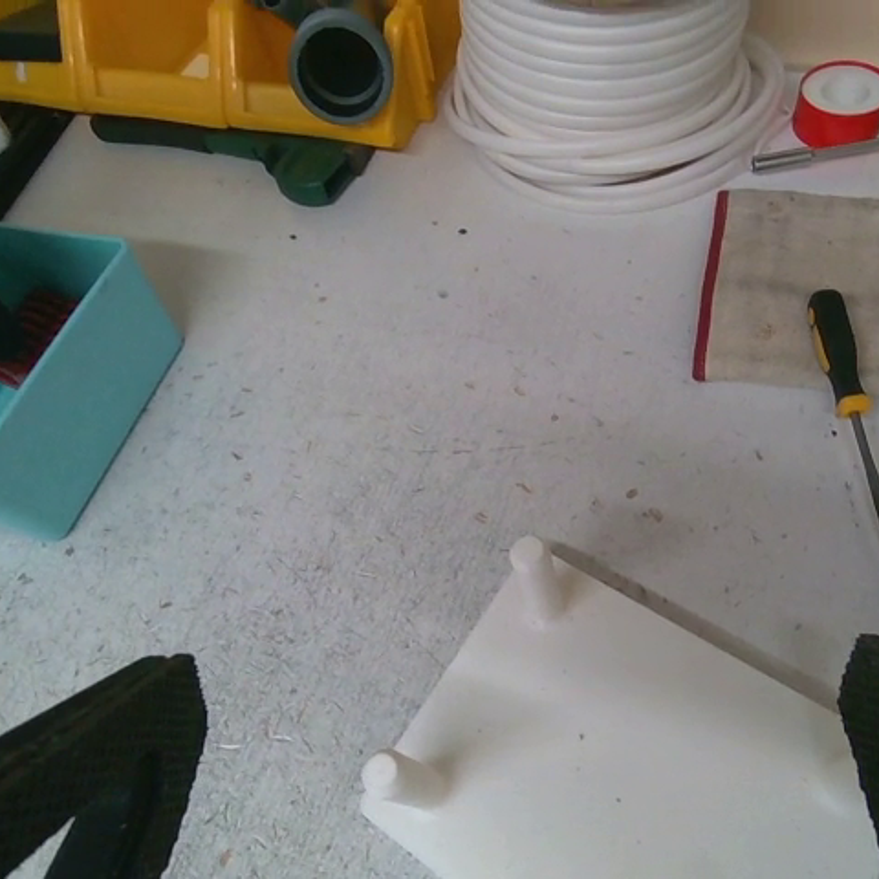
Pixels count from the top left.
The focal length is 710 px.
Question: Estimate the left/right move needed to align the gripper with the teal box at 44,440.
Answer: left 21.0 cm

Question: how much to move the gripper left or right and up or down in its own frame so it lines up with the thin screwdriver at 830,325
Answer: right 14.2 cm; down 2.6 cm

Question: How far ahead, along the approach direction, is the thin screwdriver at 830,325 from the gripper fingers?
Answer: about 23.9 cm

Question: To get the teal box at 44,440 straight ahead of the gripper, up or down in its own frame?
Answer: down

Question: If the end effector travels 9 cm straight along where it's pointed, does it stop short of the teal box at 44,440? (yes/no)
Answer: yes

